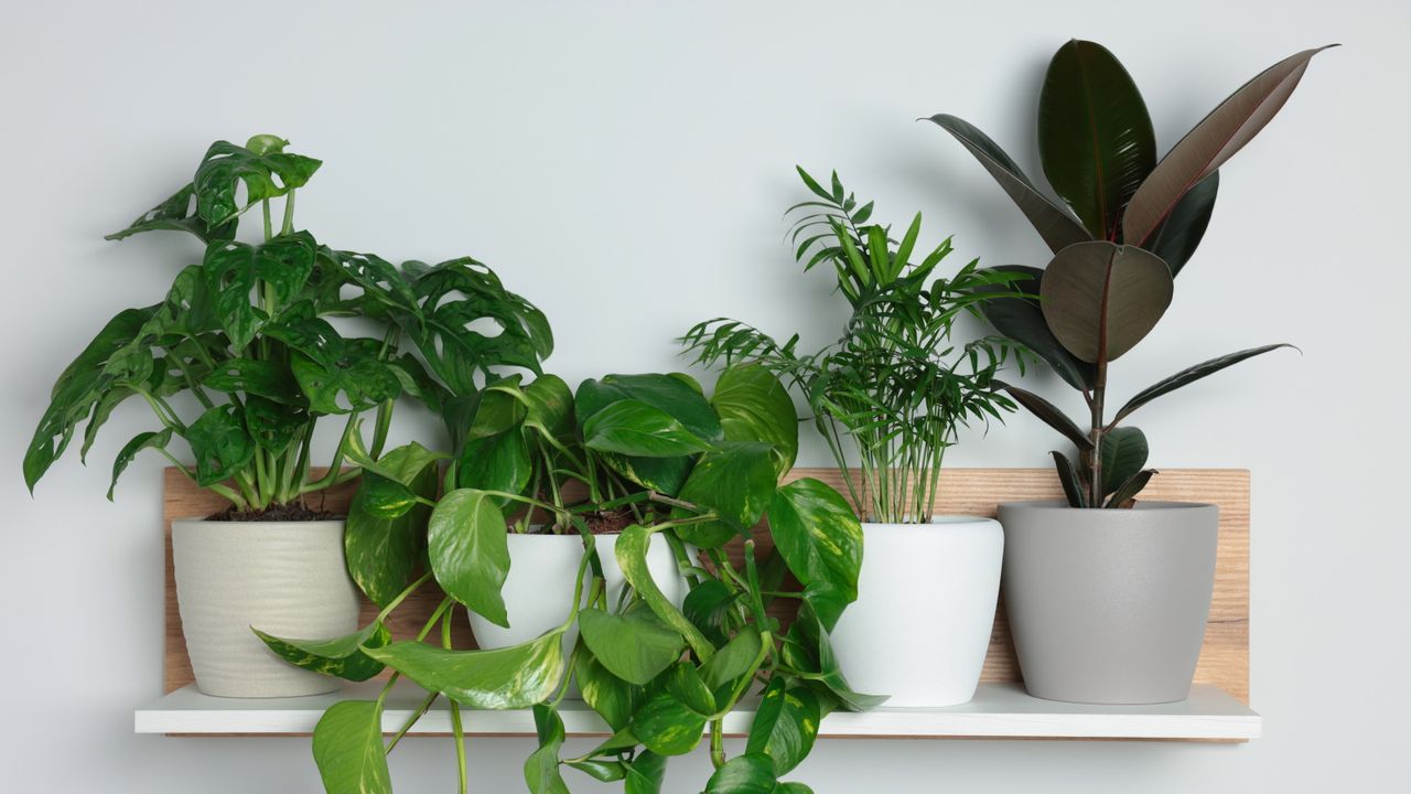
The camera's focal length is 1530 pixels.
**Question:** Hey, how wide's the grey ceramic pot at 1109,598? I need it in cm. Number only.
**Answer:** 12.8

**Question:** Compute the real length of the glossy white pot at 555,583. I need it in cm. Number only.
**Answer:** 13.0

**Question:** What's the real length of the potted plant at 1078,324, longest dimension? I need it in cm. Number only.
**Answer:** 40.6

**Question:** The glossy white pot at 555,583 — depth? I need it in cm. Number only.
**Answer:** 94.6

**Question:** Estimate how far from the lens the potted plant at 1078,324 is. I need it in cm. Number only.
**Answer:** 99.2

